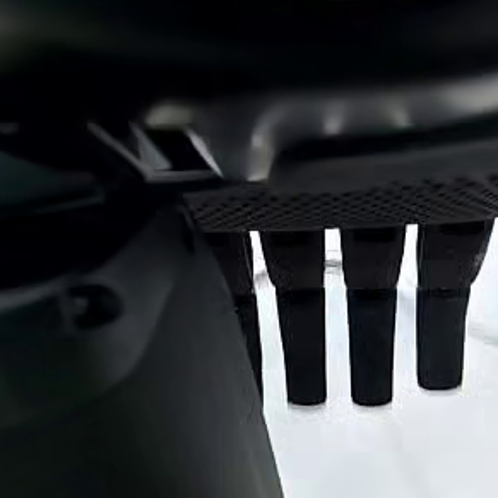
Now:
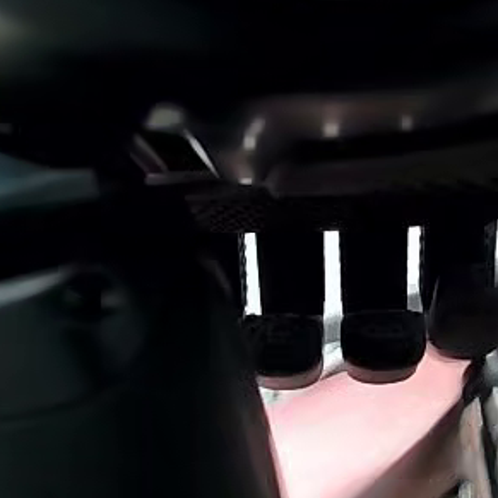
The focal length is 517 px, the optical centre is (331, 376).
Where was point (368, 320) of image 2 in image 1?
moved
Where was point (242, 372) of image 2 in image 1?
on the gripper
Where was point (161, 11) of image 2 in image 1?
on the gripper
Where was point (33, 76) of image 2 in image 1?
on the gripper
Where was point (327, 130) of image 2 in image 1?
on the gripper
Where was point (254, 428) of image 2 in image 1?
on the gripper
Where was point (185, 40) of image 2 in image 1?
on the gripper
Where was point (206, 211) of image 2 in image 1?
on the gripper
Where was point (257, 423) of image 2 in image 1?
on the gripper
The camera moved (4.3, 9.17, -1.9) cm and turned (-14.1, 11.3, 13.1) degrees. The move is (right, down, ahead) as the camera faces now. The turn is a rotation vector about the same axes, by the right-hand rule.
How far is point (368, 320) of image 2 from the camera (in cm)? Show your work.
Same point in image 1: it moved, so can't triangulate
Estimated depth ≈ 13.0 cm
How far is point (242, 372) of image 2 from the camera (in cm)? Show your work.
Same point in image 1: it moves with the camera, so can't triangulate
Estimated depth ≈ 6.8 cm
